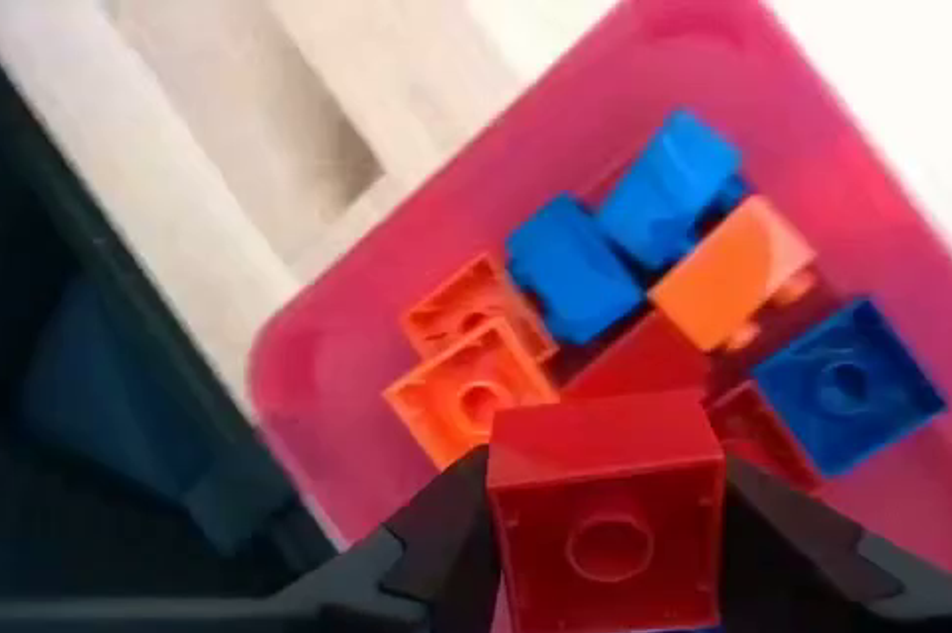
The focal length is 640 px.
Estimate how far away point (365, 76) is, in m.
0.189
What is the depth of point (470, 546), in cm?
7.5
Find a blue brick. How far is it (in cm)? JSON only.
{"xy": [846, 386], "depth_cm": 14.4}
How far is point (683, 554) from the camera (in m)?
0.090
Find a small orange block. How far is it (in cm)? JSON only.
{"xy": [481, 378], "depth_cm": 15.1}
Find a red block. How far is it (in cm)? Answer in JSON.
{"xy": [604, 463], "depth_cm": 8.6}
